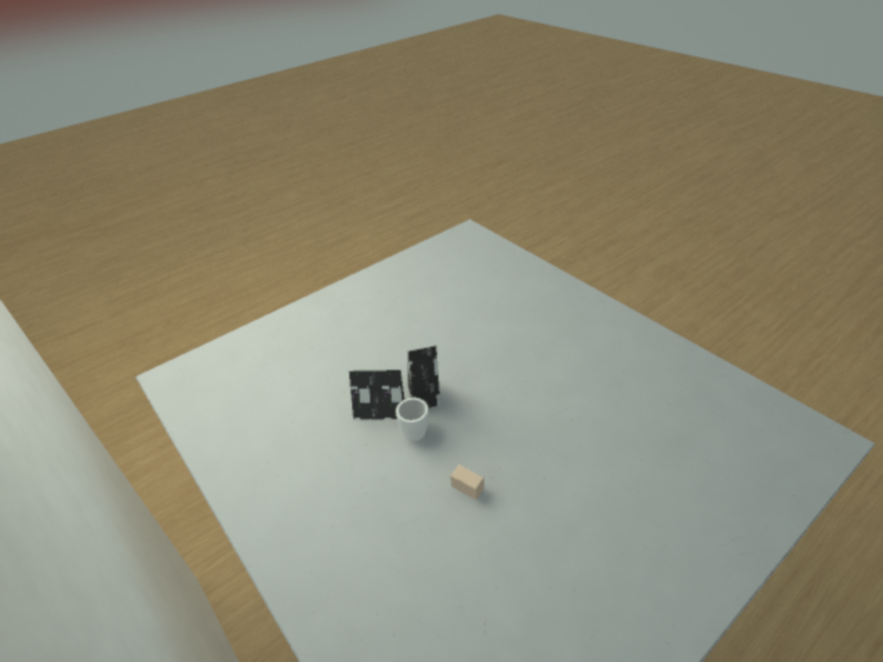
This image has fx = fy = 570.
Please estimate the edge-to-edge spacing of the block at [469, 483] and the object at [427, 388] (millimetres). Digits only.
154
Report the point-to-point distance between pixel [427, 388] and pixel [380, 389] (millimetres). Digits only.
82
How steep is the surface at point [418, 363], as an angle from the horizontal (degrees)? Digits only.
90
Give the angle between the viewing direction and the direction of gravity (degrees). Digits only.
49
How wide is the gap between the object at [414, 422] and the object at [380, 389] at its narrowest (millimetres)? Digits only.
19
